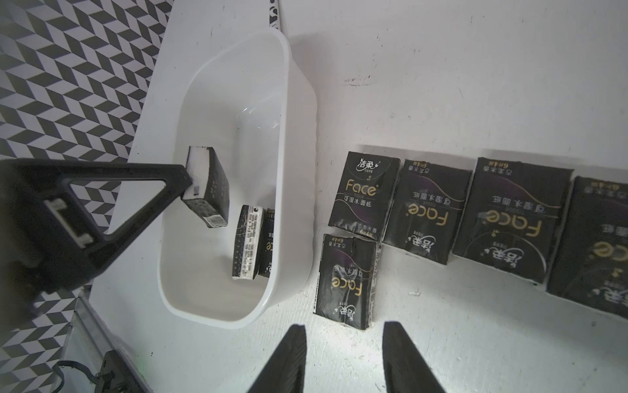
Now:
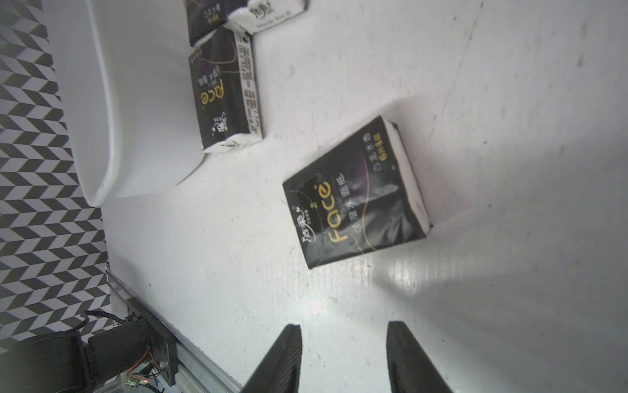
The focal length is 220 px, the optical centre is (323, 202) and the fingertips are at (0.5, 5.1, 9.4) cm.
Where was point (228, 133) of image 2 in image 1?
[353, 323]
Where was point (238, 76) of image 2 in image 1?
[371, 280]
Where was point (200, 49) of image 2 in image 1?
[343, 240]
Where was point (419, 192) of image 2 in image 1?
out of view
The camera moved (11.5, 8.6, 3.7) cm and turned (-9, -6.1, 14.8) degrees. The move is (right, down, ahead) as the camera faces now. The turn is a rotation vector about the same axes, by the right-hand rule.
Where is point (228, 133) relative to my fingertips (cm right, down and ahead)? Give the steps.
Match in image 1: (353, 323)
Lens distortion: small
Without the rotation = (353, 323) rotated by (9, 6.1, -14.8) degrees = (399, 270)
Disparity in x = 399 - 228 = 171 px
Pixels from centre = 399 - 323 = 76 px
Depth = (focal length * move right - pixels from centre * move ahead) / disparity = (220 * 11.5 - 76 * 3.7) / 171 = (2530 - 281.2) / 171 = 2248.8 / 171 = 13.2 cm
Right of the camera: about -5.7 cm
Down from the camera: about -3.9 cm
Offset = (right, down, depth) - fingertips = (-5.7, -3.9, 13.2) - (0.5, 5.1, 9.4) = (-6.2, -9.0, 3.8) cm
Between the fingers? no
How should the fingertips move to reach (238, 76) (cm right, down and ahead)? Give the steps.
Match in image 1: (371, 280)
Lens distortion: small
Without the rotation = (371, 280) rotated by (9, 6.1, -14.8) degrees = (408, 228)
Disparity in x = 408 - 238 = 170 px
Pixels from centre = 408 - 323 = 85 px
Depth = (focal length * move right - pixels from centre * move ahead) / disparity = (220 * 11.5 - 85 * 3.7) / 170 = (2530 - 314.5) / 170 = 2215.5 / 170 = 13.0 cm
Right of the camera: about -5.1 cm
Down from the camera: about -6.9 cm
Offset = (right, down, depth) - fingertips = (-5.1, -6.9, 13.0) - (0.5, 5.1, 9.4) = (-5.6, -12.0, 3.6) cm
Between the fingers? no
